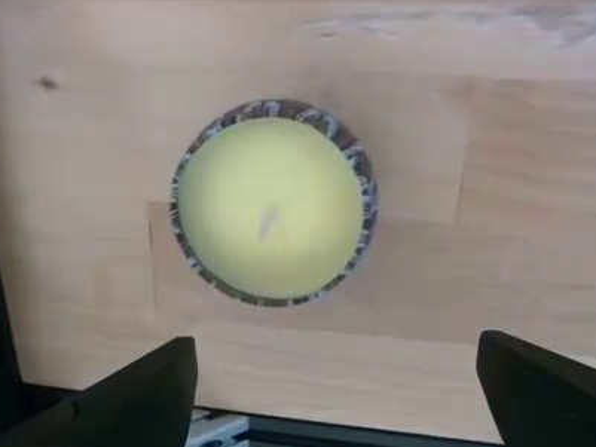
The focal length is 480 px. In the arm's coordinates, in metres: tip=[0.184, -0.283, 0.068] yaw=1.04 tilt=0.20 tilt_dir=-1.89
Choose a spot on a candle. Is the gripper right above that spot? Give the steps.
Candle: at (274, 184)
Where the gripper would land: (347, 282)
Offset right in the image: about -0.023 m
Offset up in the image: about 0.029 m
Image right, in the arm's axes = (cos(yaw), sin(yaw)) = (cos(1.04), sin(1.04)) = (0.506, 0.862)
Image up, in the arm's axes = (-sin(yaw), cos(yaw)) = (-0.862, 0.506)
Move = offset right * image right + offset up * image up = -0.023 * (0.506, 0.862) + 0.029 * (-0.862, 0.506) = (-0.037, -0.005) m
New position = tip + move = (0.184, -0.283) + (-0.037, -0.005) = (0.147, -0.288) m
Distance to move = sqrt((-0.037)^2 + (-0.005)^2) = 0.037 m
Lined up (within 0.02 m)? 0.037 >= 0.02, so no
